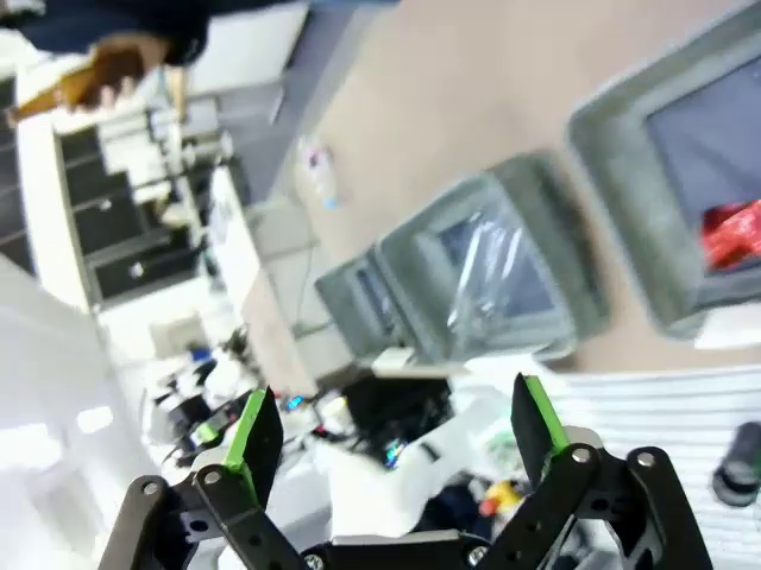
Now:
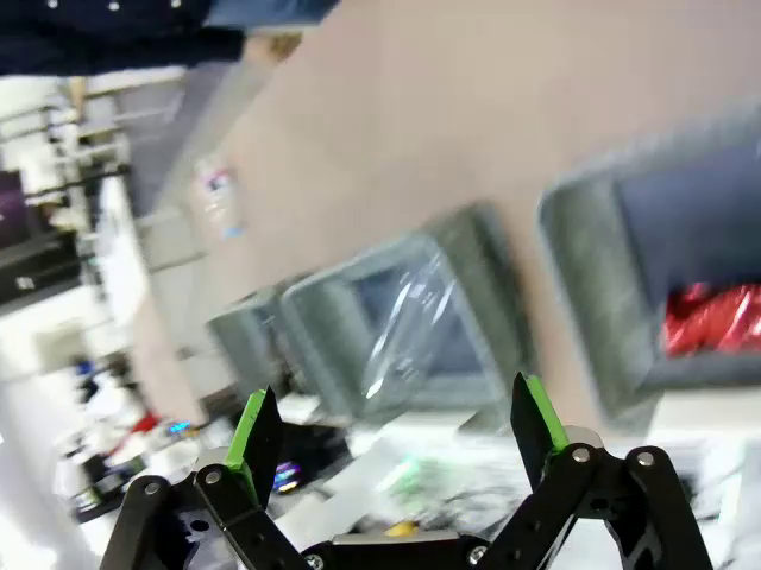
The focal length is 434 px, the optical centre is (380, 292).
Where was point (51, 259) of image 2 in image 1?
[163, 250]
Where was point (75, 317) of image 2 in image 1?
[192, 307]
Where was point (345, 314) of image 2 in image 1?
[434, 263]
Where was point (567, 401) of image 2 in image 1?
[632, 331]
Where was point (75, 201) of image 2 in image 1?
[183, 195]
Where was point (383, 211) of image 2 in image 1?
[459, 166]
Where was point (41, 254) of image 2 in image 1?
[153, 248]
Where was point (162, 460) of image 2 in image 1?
hidden
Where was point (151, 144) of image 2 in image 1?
[256, 139]
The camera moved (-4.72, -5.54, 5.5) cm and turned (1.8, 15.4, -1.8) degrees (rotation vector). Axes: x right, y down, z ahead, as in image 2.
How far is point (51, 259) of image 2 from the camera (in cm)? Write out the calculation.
Same point in image 1: (163, 250)
Lens distortion: too large to triangulate
Depth by eye ≈ 441.0 cm
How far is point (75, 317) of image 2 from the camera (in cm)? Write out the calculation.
Same point in image 1: (192, 307)
Lens distortion: too large to triangulate
Depth by eye ≈ 475.7 cm
